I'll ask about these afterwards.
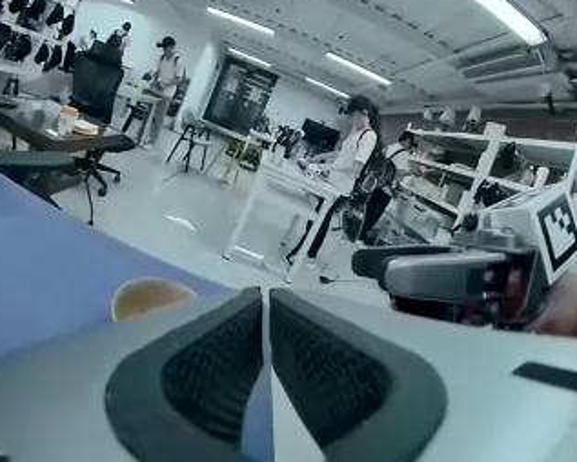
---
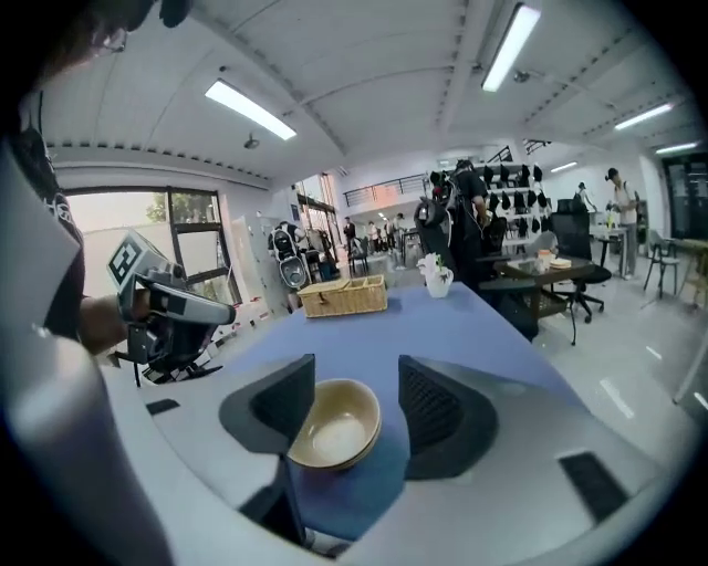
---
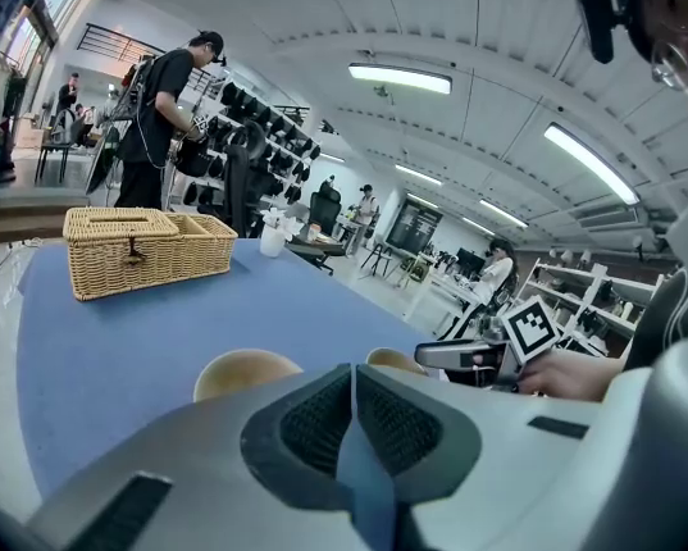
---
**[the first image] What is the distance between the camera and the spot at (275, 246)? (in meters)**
2.72 meters

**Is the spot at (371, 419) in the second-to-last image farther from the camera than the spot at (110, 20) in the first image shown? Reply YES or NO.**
NO

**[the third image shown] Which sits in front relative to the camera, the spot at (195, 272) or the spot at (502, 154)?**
the spot at (195, 272)

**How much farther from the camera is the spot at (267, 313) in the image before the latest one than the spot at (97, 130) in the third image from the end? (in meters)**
1.43 meters

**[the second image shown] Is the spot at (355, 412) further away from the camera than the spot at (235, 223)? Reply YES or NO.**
NO

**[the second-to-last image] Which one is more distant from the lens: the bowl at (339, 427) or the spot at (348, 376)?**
the spot at (348, 376)

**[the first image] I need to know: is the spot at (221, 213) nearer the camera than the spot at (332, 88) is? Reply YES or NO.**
YES

